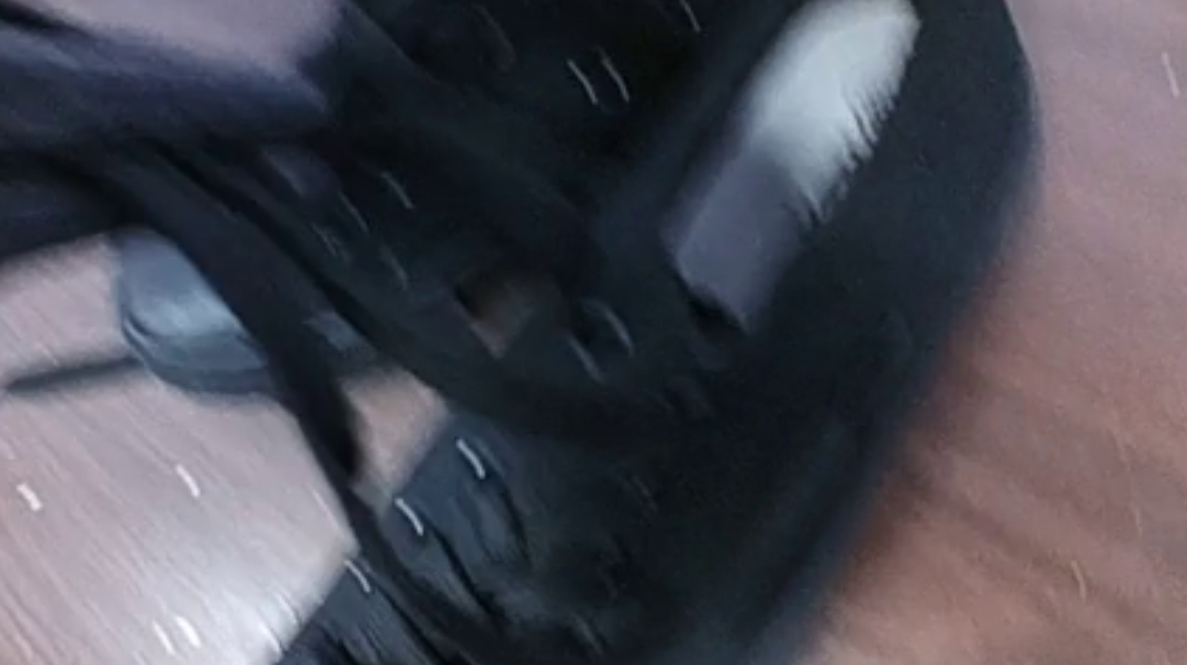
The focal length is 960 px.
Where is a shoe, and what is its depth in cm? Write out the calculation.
Location: (570, 612)
Edge pixels: (528, 327), (849, 537)
Apparent size = √((849 − 528)² + (537 − 327)²) = 384 px
True size ≈ 6.8 cm
Depth = focal length × true size / apparent size = 960 × 6.8 / 384 = 17.0 cm
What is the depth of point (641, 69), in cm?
18.7
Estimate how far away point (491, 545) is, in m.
0.158
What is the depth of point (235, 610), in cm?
23.3
